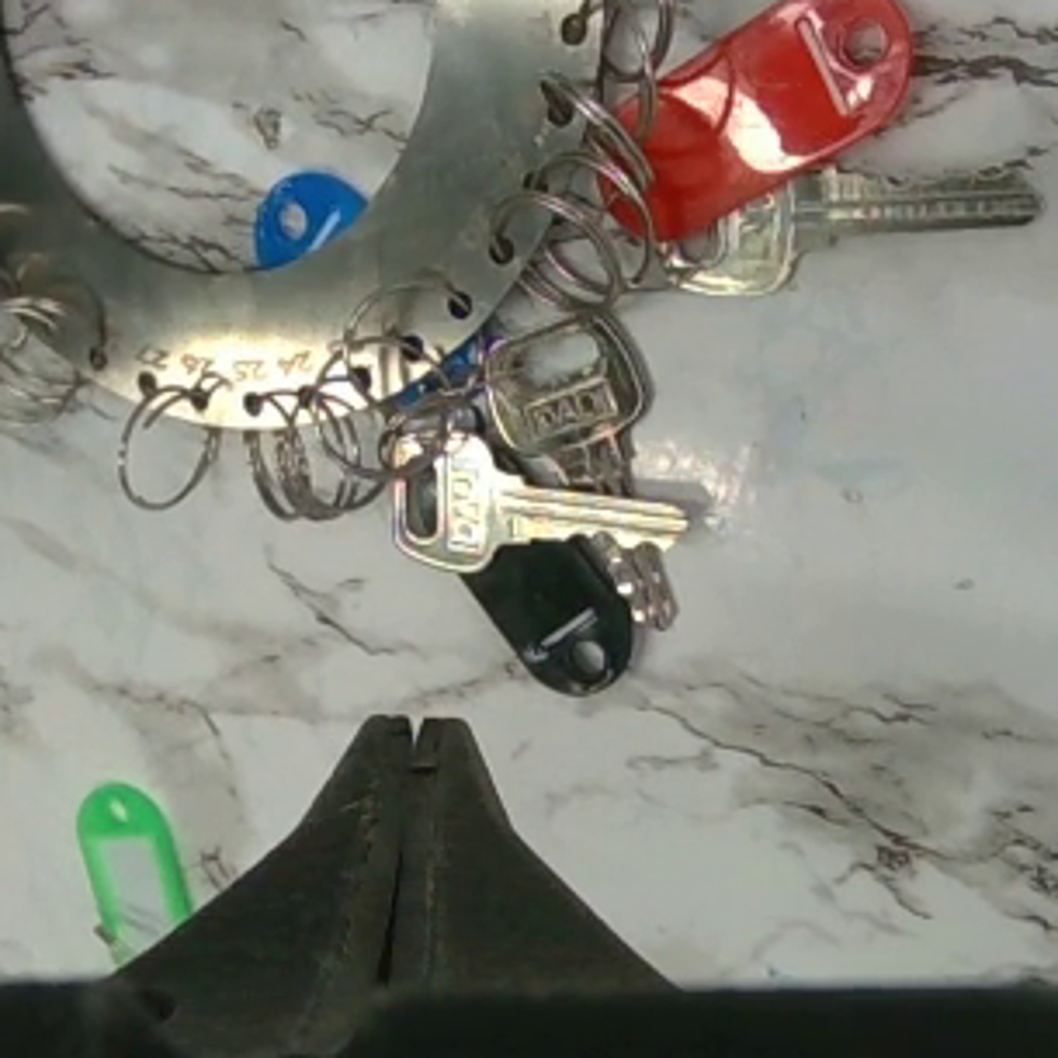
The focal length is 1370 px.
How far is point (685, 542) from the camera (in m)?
0.221
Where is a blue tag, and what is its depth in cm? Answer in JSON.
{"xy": [306, 213], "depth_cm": 22.8}
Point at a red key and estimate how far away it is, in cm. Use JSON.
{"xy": [816, 74], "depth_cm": 18.7}
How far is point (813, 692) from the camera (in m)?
0.220
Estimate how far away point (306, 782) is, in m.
0.269
